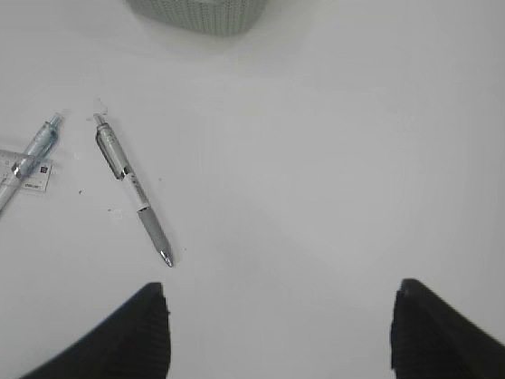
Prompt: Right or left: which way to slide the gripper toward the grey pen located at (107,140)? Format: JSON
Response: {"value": "left"}

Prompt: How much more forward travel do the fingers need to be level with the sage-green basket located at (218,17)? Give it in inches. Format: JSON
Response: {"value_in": 12.1}

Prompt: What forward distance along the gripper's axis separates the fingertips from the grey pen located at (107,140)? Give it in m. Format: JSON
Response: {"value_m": 0.281}

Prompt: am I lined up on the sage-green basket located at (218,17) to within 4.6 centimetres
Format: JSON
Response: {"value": false}

